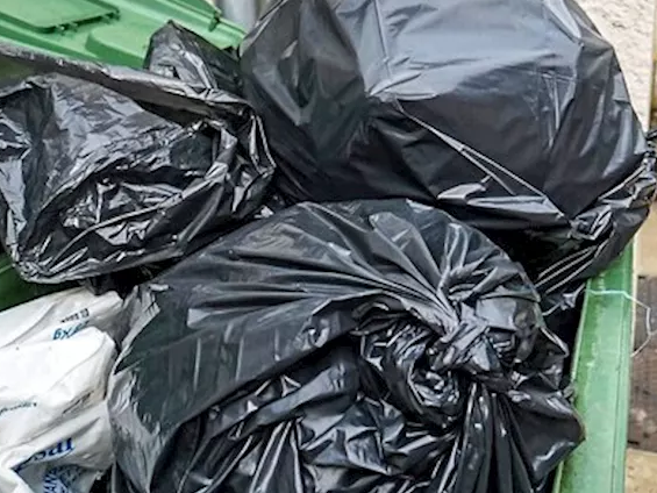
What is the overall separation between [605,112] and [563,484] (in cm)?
78

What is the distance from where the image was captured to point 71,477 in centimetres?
159

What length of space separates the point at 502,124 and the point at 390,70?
0.64 ft

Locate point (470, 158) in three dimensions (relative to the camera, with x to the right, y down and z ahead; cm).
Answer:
(22, -13, 169)

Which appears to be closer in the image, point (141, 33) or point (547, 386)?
point (547, 386)

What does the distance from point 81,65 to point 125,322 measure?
499 mm

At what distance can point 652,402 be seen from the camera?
3815mm

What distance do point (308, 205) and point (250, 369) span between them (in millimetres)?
369

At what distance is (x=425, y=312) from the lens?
1.35 metres

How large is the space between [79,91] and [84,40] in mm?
1015

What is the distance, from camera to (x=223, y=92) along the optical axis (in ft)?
6.43

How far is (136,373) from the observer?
1459 mm

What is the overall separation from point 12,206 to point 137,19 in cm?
149

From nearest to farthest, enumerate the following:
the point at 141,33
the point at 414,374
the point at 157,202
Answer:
the point at 414,374, the point at 157,202, the point at 141,33

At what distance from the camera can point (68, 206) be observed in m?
1.74

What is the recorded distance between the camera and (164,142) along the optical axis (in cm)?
178

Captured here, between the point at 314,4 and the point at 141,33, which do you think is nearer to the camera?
the point at 314,4

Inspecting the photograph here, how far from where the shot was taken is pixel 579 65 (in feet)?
6.03

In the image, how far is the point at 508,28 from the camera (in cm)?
182

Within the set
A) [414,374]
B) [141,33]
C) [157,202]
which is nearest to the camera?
[414,374]

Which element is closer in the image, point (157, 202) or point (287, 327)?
point (287, 327)

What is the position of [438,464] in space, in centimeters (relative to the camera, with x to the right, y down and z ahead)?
(13, 26, 133)

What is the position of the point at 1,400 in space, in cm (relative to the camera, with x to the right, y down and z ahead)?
(-43, 20, 155)
